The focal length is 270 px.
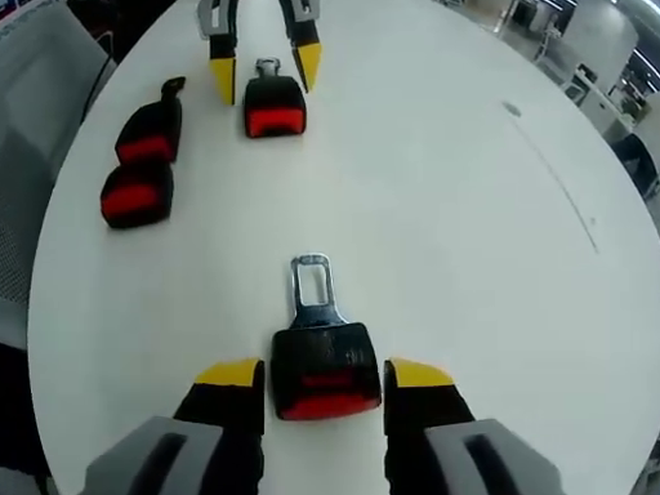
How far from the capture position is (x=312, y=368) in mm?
112

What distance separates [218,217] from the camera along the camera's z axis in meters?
0.179

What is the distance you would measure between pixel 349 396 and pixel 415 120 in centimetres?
28.5

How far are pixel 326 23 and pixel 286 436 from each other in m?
0.589

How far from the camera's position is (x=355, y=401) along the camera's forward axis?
0.109 meters

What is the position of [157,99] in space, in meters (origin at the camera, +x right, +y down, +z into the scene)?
(-0.197, -0.174, 0.239)

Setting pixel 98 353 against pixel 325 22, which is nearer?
pixel 98 353

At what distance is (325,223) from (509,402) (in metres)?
0.194

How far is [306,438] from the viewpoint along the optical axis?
0.123 metres

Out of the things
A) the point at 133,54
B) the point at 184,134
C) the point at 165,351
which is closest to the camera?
the point at 165,351

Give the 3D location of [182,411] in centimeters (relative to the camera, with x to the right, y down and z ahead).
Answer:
(-4.4, 5.0, 6.3)

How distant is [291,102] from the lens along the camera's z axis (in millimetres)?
199

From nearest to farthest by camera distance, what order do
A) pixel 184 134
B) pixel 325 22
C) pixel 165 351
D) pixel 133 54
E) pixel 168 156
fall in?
pixel 165 351 < pixel 168 156 < pixel 184 134 < pixel 133 54 < pixel 325 22

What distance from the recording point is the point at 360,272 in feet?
0.579

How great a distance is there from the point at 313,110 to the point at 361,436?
0.918ft

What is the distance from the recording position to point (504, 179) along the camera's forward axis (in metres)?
0.262

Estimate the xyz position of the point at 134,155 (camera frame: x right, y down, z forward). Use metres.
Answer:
(-0.148, -0.072, 0.162)

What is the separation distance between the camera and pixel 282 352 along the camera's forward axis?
117 mm

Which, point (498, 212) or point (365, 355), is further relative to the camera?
point (498, 212)

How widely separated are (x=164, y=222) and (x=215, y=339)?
9.3 centimetres

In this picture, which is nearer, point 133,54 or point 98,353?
point 98,353

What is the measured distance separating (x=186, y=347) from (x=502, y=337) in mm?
216

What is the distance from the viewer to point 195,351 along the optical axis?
0.135 metres
